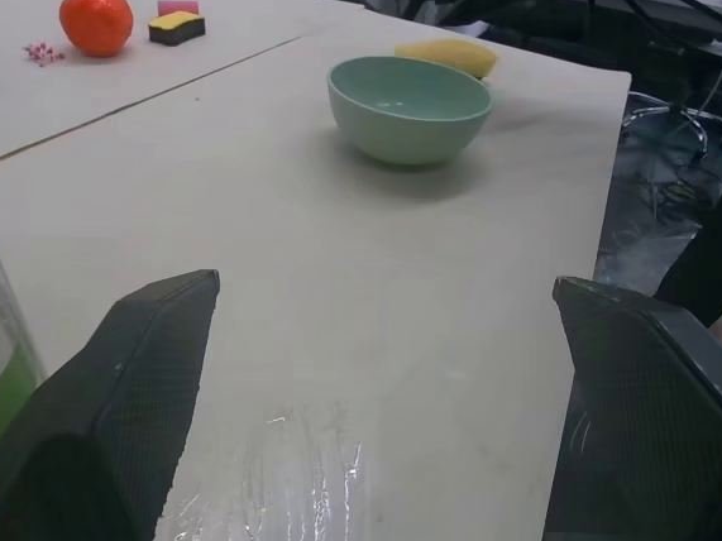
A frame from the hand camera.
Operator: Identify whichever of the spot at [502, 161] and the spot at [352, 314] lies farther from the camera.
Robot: The spot at [502, 161].
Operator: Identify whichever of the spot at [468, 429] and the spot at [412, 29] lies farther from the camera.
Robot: The spot at [412, 29].
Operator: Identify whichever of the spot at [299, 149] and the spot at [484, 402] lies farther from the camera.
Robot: The spot at [299, 149].
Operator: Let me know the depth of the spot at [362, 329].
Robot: 10.3 in.
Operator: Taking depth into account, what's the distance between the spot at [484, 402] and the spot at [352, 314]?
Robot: 3.2 in.
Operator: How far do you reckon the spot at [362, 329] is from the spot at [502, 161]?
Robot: 9.0 in.
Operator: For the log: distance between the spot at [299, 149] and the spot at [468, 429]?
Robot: 10.2 in.
